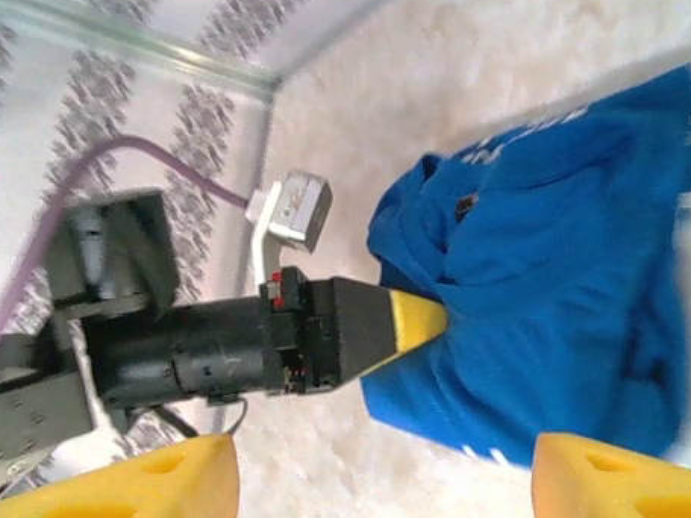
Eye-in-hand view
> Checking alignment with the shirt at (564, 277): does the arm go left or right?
To reach the shirt at (564, 277), the hand has to go right.
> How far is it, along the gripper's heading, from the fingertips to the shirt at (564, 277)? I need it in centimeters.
In the pointing direction, the distance still to close between the jaws and the shirt at (564, 277) is 15.7 cm.
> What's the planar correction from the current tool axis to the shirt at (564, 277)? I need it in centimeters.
The sideways and vertical offset from the gripper's axis to the shirt at (564, 277) is 7.9 cm right and 5.6 cm down.
